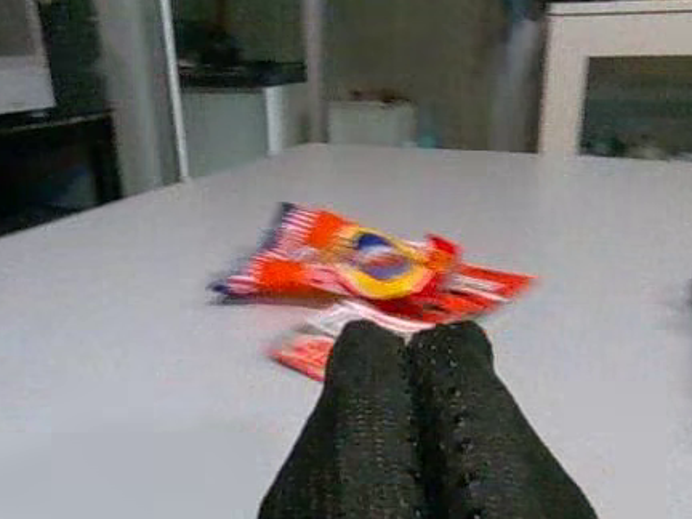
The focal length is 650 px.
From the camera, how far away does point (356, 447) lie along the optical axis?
64mm

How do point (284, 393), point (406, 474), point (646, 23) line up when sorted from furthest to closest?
1. point (646, 23)
2. point (284, 393)
3. point (406, 474)

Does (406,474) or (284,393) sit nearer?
(406,474)

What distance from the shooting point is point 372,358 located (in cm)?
8.5

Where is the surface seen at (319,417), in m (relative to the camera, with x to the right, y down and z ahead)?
(-0.003, 0.018, 0.073)

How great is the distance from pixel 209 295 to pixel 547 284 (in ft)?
0.654

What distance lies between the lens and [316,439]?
6.8 cm

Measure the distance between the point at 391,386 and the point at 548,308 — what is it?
0.292m

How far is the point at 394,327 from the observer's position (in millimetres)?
316

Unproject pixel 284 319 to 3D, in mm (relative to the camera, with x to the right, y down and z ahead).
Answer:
(-32, 32, 344)

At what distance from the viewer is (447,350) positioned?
0.087 meters

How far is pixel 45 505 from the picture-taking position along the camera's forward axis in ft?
0.721

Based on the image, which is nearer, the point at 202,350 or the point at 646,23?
the point at 202,350

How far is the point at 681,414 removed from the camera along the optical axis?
25.0 cm

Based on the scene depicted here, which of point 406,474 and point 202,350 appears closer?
point 406,474

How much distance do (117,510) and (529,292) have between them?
249 mm

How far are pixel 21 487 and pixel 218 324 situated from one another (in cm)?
13.4

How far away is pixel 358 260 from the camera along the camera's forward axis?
0.376m

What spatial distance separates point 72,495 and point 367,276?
17.4 cm

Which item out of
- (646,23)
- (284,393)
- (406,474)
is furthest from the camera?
(646,23)

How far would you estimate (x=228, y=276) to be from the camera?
0.364 metres

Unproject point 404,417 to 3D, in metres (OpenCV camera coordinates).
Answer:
(0.007, 0.018, 0.072)
